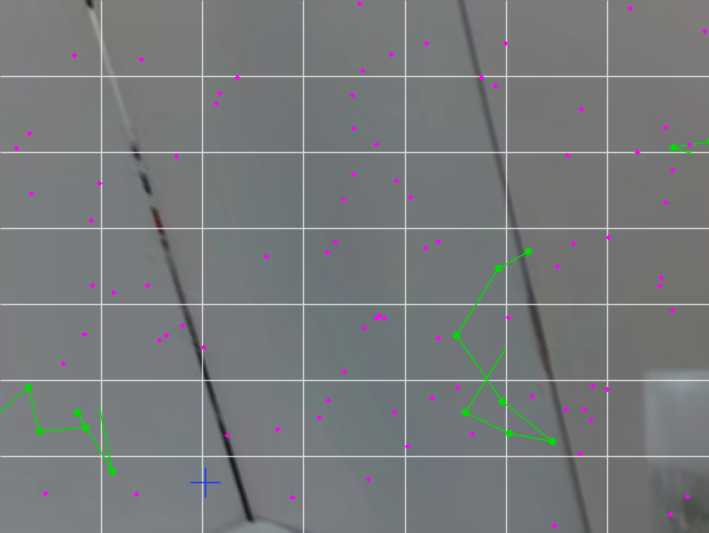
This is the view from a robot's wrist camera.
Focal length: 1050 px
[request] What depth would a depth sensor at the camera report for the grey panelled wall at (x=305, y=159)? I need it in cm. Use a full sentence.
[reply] The grey panelled wall at (x=305, y=159) appears at a camera distance of 66.8 cm.
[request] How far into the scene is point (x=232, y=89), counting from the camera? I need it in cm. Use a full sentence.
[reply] Point (x=232, y=89) has a depth from the camera of 71.0 cm.
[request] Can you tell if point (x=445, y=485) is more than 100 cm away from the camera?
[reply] No.
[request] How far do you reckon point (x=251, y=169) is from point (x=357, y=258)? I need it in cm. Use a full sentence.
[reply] Point (x=251, y=169) and point (x=357, y=258) are 11.3 cm apart.
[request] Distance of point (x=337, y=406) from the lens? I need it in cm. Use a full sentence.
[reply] In camera coordinates, point (x=337, y=406) has a depth of 73.6 cm.
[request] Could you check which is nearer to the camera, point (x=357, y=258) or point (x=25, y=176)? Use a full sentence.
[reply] Of point (x=25, y=176) and point (x=357, y=258), the one nearer the lens is point (x=357, y=258).
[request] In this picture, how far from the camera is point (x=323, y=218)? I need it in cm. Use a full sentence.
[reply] Measured from the camera, point (x=323, y=218) is 67.6 cm away.
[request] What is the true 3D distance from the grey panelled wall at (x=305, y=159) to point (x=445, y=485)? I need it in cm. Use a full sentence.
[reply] The actual distance between the grey panelled wall at (x=305, y=159) and point (x=445, y=485) is close to 22.4 cm.
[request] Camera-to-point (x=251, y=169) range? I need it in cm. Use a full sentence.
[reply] The distance between the lens and point (x=251, y=169) is 72.2 cm.
